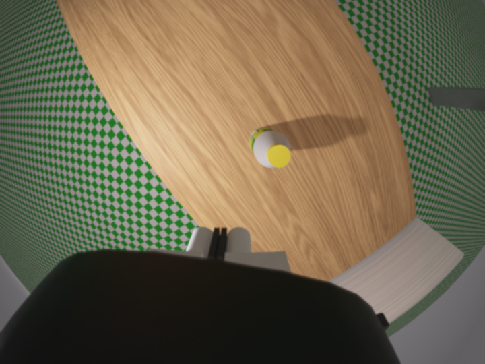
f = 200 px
depth of the spot at pixel (266,118) (inches): 15.2
depth of the bottle at pixel (274,152) (inches): 9.8
depth of the spot at pixel (287,125) (inches): 15.4
depth of the spot at pixel (375,189) (inches): 17.7
depth of the spot at pixel (333,196) (inches): 17.7
depth of the spot at pixel (349,104) (inches): 14.9
the spot at pixel (203,131) observed depth (inches): 15.4
the spot at pixel (46,245) depth (from camera) (inches): 50.2
